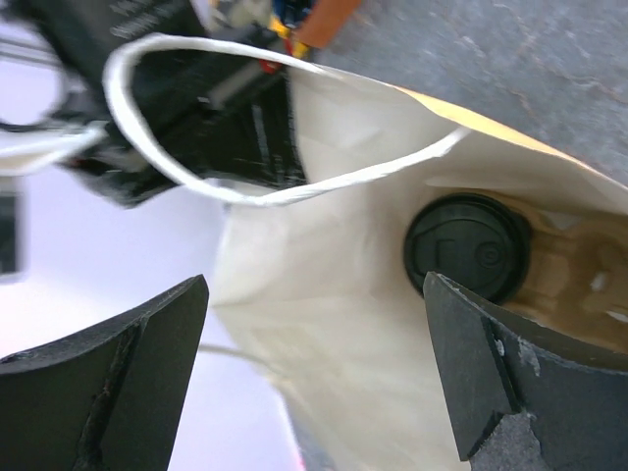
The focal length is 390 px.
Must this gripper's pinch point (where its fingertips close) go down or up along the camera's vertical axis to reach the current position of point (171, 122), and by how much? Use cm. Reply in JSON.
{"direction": "up", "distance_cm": 6.3}

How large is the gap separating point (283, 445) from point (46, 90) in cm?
73.3

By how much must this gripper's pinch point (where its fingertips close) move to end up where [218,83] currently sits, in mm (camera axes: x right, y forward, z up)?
(-39, 4, 80)

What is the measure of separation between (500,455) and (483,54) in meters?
0.379

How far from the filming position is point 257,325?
23.2cm

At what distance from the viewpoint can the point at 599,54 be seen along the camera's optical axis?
302 millimetres

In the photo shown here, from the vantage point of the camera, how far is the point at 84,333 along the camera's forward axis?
0.297 feet

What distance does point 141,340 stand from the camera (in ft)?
0.308

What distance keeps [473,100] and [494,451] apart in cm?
36.0

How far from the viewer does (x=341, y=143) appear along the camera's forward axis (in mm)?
226

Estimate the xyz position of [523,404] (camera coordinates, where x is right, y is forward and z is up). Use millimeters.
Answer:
(42, 78, -35)

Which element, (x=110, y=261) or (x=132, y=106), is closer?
(x=132, y=106)

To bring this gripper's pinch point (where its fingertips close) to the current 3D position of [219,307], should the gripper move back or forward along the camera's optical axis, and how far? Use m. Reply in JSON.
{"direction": "forward", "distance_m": 0.077}

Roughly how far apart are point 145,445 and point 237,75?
0.444 ft

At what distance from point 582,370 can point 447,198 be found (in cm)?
22.5

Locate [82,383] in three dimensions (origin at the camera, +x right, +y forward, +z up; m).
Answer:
(-0.044, 0.071, -0.027)

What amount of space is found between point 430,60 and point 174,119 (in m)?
0.346

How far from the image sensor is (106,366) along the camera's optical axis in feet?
0.259

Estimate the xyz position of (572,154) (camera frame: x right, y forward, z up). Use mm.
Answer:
(213, 320, 69)

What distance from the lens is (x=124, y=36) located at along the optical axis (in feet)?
0.430

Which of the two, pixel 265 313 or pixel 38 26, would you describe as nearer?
pixel 38 26

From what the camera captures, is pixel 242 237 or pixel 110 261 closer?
pixel 242 237

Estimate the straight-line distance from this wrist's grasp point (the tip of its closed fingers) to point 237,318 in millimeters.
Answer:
97

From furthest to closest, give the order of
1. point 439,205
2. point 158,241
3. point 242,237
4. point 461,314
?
point 158,241 > point 439,205 > point 242,237 > point 461,314

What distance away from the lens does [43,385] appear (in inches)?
2.40

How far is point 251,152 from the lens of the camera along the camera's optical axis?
201 mm

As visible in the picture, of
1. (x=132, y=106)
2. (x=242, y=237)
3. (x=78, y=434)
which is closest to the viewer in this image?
(x=78, y=434)
